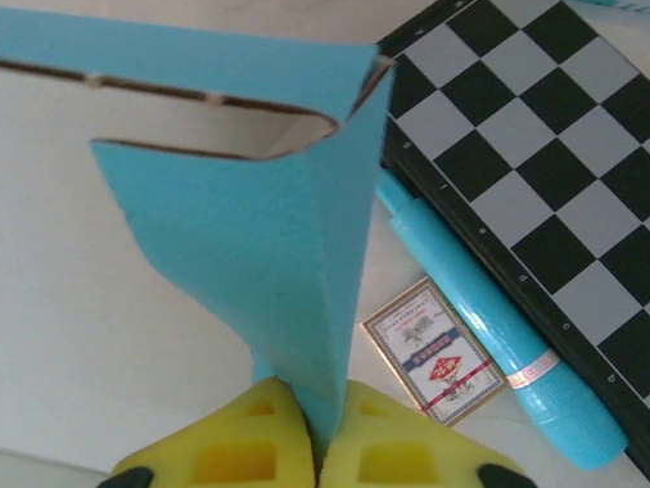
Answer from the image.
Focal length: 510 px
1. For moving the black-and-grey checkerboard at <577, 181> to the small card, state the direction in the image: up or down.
down
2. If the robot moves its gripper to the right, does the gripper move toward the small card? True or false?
true
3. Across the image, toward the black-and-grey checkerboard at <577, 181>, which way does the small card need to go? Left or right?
right
